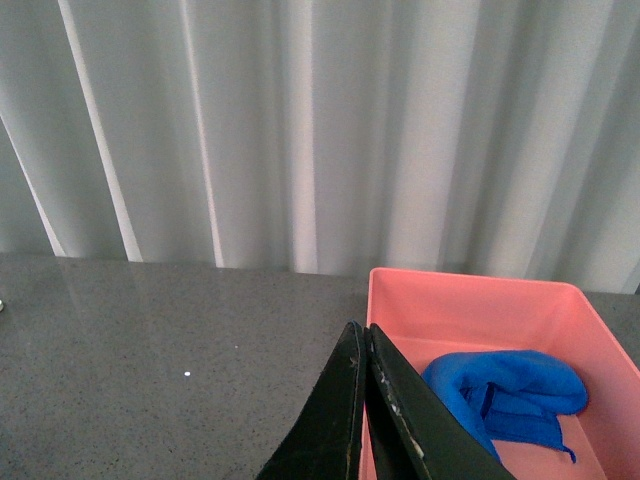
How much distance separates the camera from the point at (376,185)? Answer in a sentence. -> The range from the camera to the point at (376,185) is 60.8 cm.
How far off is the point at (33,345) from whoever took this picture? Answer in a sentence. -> The point at (33,345) lies at roughly 52.7 cm from the camera.
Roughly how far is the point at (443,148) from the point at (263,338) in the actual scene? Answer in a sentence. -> distance from the point at (443,148) to the point at (263,338) is roughly 35.8 cm
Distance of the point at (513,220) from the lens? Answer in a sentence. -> The point at (513,220) sits 59.1 cm from the camera.
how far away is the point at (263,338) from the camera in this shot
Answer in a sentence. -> The point at (263,338) lies at roughly 53.4 cm from the camera.
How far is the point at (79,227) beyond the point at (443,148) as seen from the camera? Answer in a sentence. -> Along the optical axis, the point at (79,227) is offset behind the point at (443,148) by 14.7 cm.
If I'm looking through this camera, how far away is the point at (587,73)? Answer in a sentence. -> The point at (587,73) sits 47.2 cm from the camera.
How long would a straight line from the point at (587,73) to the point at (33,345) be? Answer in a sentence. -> The distance of the point at (587,73) from the point at (33,345) is about 78.3 cm.
